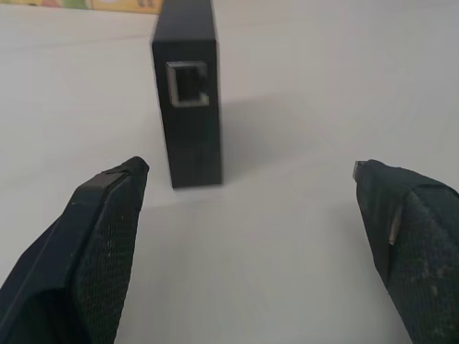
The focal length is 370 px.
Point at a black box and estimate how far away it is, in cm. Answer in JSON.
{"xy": [184, 42], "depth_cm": 10.5}
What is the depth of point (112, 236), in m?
0.072
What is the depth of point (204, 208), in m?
0.128
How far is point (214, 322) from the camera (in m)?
0.091
